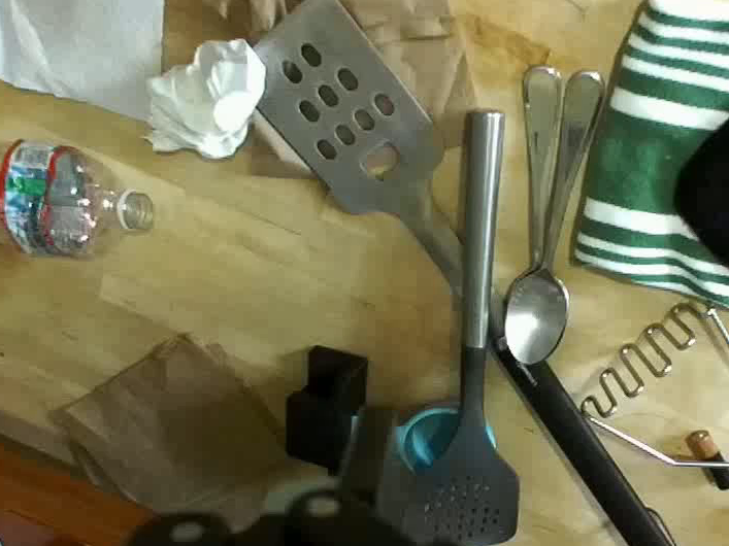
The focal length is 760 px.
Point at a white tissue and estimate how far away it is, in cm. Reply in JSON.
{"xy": [208, 91], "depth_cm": 46.6}
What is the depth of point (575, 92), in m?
0.46
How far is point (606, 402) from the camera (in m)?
0.56
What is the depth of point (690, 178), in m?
0.45
